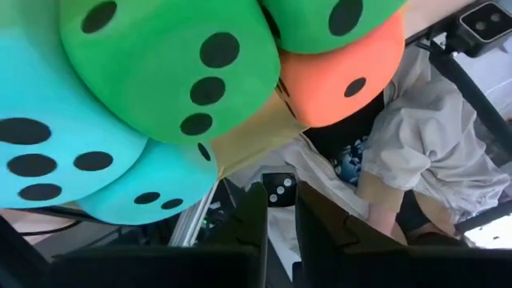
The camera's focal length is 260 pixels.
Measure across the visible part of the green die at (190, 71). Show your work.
Physical span ≈ 8.6 cm
Edge pixels: (78, 71), (278, 71)
Apparent span = 278 - 78 = 200 px
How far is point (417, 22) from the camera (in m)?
0.28
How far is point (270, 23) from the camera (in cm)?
11.6
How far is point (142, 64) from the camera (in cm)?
9.9
